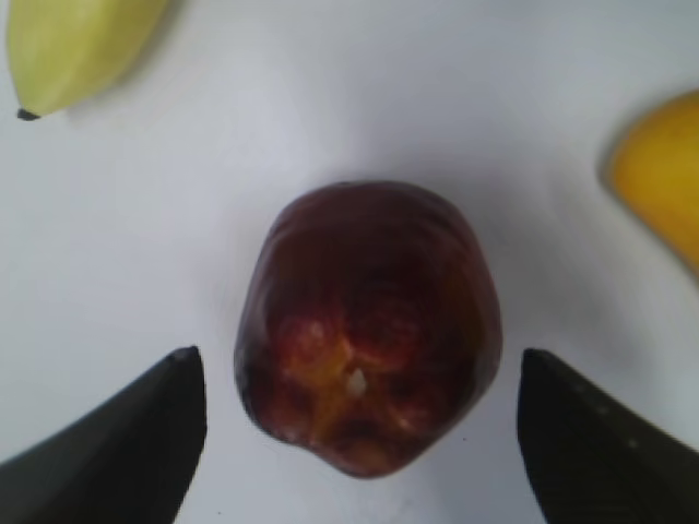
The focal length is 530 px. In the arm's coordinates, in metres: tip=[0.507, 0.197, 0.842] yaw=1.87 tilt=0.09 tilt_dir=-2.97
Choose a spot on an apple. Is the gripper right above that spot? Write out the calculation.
Apple: pixel (369, 344)
Spot straight below the gripper: (362, 391)
Error right in the picture ≈ 0.001 m
Error up in the picture ≈ 0.014 m
Picture right, in the arm's axes = (cos(yaw), sin(yaw)) = (cos(1.87), sin(1.87)) = (-0.295, 0.956)
Picture up, in the arm's axes = (-sin(yaw), cos(yaw)) = (-0.956, -0.295)
Move = error right · picture right + error up · picture up = 0.001 · (-0.295, 0.956) + 0.014 · (-0.956, -0.295) = (-0.014, -0.003) m
Target = tip + move = (0.507, 0.197) + (-0.014, -0.003) = (0.493, 0.194) m
Length of the move = √((-0.014)² + (-0.003)²) = 0.014 m
Lined up (within 0.02 m)? 0.014 < 0.02, so yes
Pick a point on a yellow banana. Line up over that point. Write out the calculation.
Yellow banana: pixel (69, 46)
Spot straight below the gripper: (362, 391)
Error right in the picture ≈ -0.077 m
Error up in the picture ≈ 0.075 m
Picture right, in the arm's axes = (cos(yaw), sin(yaw)) = (cos(1.87), sin(1.87)) = (-0.295, 0.956)
Picture up, in the arm's axes = (-sin(yaw), cos(yaw)) = (-0.956, -0.295)
Move = error right · picture right + error up · picture up = -0.077 · (-0.295, 0.956) + 0.075 · (-0.956, -0.295) = (-0.049, -0.096) m
Target = tip + move = (0.507, 0.197) + (-0.049, -0.096) = (0.458, 0.101) m
Length of the move = √((-0.049)² + (-0.096)²) = 0.108 m
Already lined up (within 0.02 m)? 0.108 ≥ 0.02, so no
